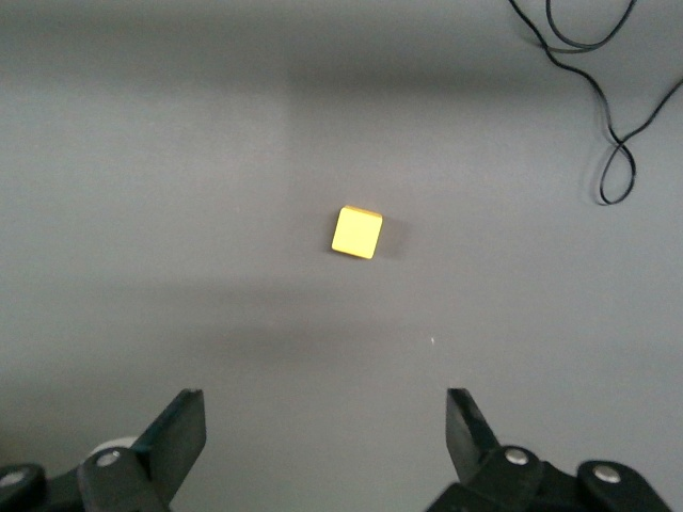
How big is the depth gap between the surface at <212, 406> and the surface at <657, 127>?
Looks like 9.4 cm.

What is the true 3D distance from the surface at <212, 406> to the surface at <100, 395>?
Looks like 16.7 cm.

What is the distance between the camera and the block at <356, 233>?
50.8 cm or so.

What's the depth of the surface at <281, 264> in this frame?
About 54.5 cm.

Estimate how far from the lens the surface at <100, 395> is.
About 59.5 cm from the camera.

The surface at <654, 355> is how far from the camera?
I'd estimate 53.8 cm.

